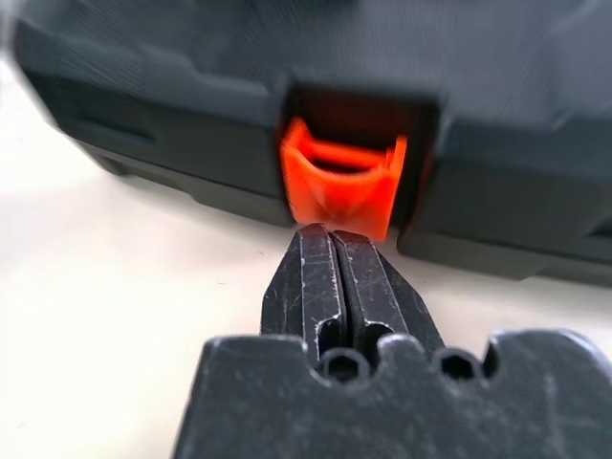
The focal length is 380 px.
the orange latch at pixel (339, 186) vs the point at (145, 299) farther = The point at (145, 299)
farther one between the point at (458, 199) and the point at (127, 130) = The point at (127, 130)
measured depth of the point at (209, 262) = 127 mm
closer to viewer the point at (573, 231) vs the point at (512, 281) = The point at (573, 231)
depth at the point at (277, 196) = 103 mm
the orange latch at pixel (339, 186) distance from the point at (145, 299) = 79 mm
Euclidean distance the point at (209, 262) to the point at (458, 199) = 81 mm
